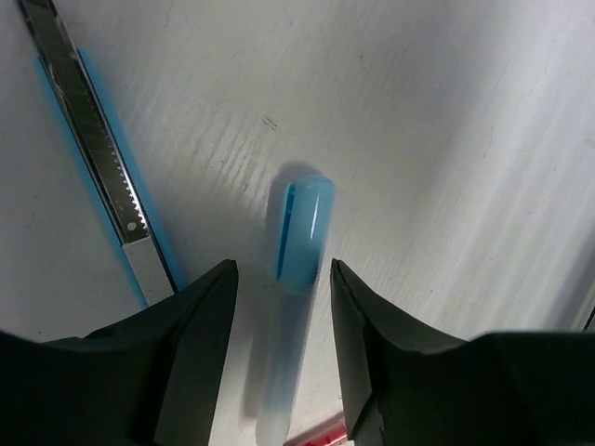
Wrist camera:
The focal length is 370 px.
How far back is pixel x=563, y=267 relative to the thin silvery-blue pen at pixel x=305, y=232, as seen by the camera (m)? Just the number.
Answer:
0.080
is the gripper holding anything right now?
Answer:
No, the fingers are open with a marker lying between them.
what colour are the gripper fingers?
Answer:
black
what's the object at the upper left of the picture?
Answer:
a snap-off utility knife
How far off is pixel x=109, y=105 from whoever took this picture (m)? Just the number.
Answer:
0.119
